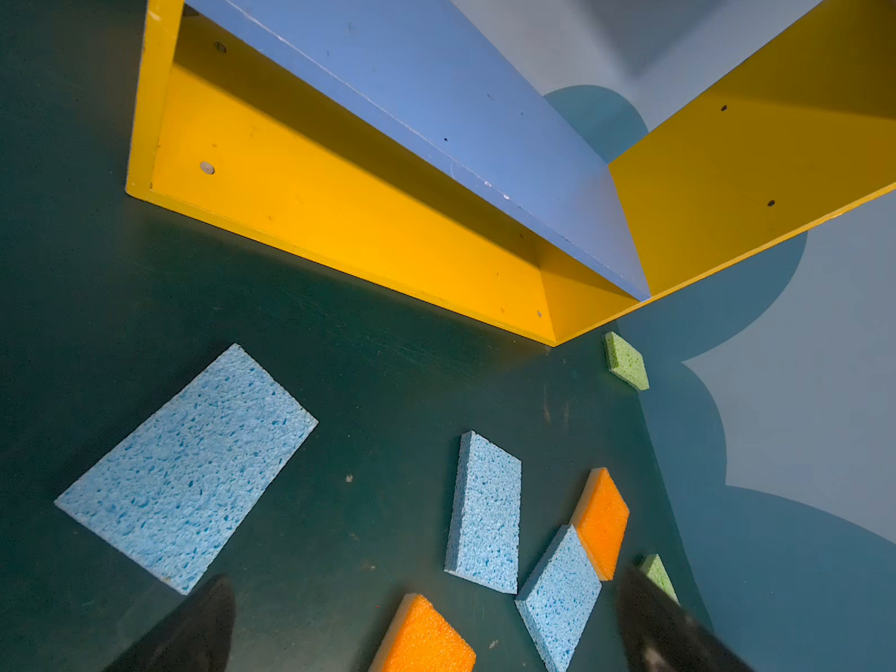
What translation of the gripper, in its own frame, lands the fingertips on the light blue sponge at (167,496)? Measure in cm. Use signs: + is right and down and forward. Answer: [-13.7, 6.2, 9.4]
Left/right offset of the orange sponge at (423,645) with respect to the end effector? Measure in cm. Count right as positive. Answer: 0.1
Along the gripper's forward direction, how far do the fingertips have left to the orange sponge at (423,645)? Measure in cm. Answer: 9.4
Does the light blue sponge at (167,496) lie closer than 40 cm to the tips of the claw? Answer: yes
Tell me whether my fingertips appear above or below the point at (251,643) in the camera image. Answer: above
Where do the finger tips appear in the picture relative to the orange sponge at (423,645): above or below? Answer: above
